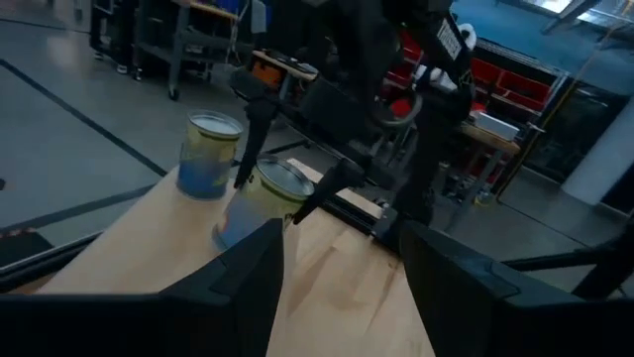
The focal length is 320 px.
Which vertical direction in the image is the blue-grey-topped can at x=214, y=130 from the silver-topped can at x=275, y=189? Choose up or down.
[a] up
[b] down
[a] up

In terms of horizontal position, does the gripper sit left of the blue-grey-topped can at x=214, y=130?
[a] No
[b] Yes
[a] No

Moving right, would the silver-topped can at x=275, y=189 be retreating from the gripper?
[a] Yes
[b] No
[b] No

Would the gripper fingertips overshoot the silver-topped can at x=275, y=189 given a forward move of 9 centimetres?
[a] Yes
[b] No
[b] No

